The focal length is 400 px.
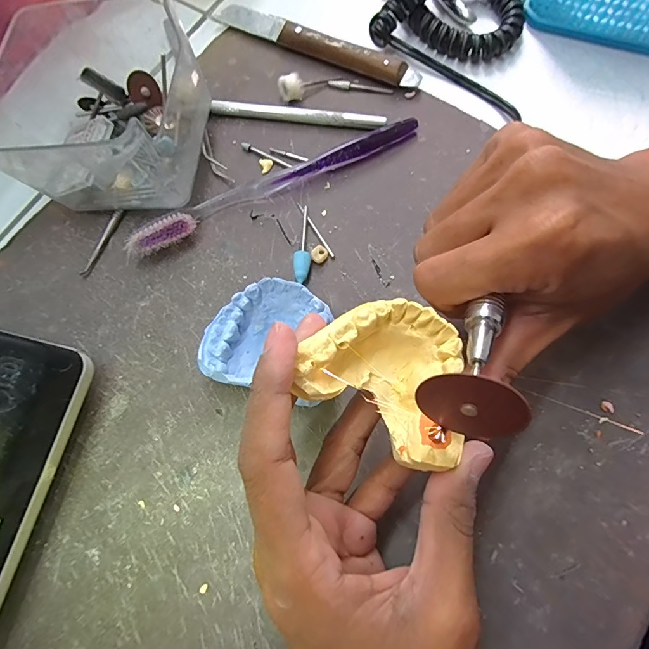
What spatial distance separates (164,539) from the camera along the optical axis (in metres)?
0.198

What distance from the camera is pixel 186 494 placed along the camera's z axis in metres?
0.204

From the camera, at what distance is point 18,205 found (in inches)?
10.04

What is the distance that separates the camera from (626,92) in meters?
0.268

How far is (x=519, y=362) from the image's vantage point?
15.7cm

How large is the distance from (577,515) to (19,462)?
26.0cm

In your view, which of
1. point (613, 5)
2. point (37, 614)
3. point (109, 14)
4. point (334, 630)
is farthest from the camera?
point (613, 5)

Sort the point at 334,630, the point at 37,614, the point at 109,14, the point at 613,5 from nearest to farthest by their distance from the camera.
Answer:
the point at 334,630, the point at 37,614, the point at 109,14, the point at 613,5

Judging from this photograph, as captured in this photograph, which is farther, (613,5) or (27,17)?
(613,5)

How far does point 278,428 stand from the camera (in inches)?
4.91

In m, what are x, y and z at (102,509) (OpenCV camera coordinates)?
(-0.113, 0.094, 0.202)

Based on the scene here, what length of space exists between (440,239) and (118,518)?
0.205 m

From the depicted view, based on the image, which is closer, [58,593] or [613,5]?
[58,593]

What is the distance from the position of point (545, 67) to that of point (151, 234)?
0.942 feet

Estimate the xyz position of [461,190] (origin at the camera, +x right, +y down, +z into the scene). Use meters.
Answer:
(0.058, -0.057, 0.169)

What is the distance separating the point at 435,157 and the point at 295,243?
0.108 metres

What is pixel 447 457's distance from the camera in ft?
0.466

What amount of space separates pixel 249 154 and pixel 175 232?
74 mm

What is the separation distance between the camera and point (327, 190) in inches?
9.85

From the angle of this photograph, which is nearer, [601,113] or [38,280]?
[38,280]

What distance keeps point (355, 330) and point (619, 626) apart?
0.621ft

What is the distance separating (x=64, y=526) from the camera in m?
0.200

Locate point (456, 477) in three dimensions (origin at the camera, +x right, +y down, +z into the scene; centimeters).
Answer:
(4.7, 5.5, 14.2)
